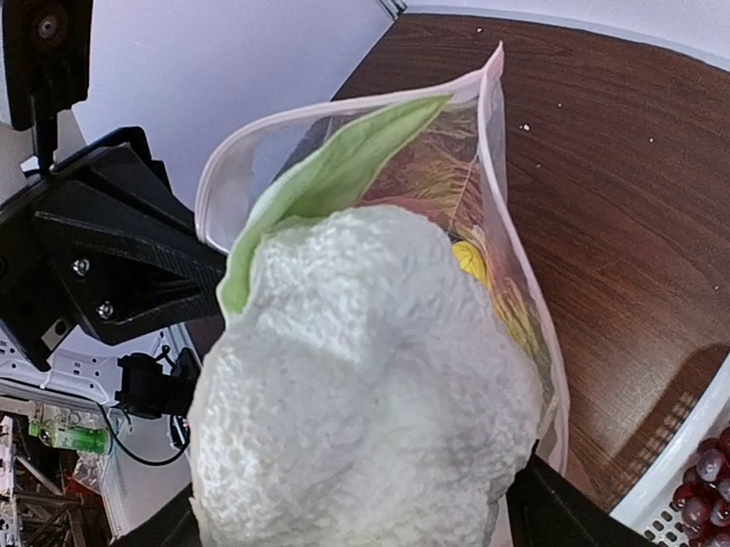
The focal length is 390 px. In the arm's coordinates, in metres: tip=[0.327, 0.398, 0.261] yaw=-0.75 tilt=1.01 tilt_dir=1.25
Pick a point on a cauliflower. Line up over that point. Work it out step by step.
Cauliflower: pixel (365, 400)
Spot straight below the gripper: (376, 477)
Error right in the picture ≈ 0.018 m, after correcting for the viewing angle (in raw pixels, the point is left of the landing spot)
Error up in the picture ≈ 0.017 m
Picture right, in the arm's axes = (cos(yaw), sin(yaw)) = (cos(-0.75), sin(-0.75)) = (0.732, -0.682)
Picture up, in the arm's axes = (-sin(yaw), cos(yaw)) = (0.682, 0.732)
Move = error right × picture right + error up × picture up = 0.018 × (0.732, -0.682) + 0.017 × (0.682, 0.732) = (0.025, 0.000) m
Goal = tip + move = (0.327, 0.398) + (0.025, 0.000) = (0.352, 0.398) m
Length of the move = √(0.025² + 0.000²) = 0.025 m
Already lined up (within 0.02 m)? 0.025 ≥ 0.02, so no
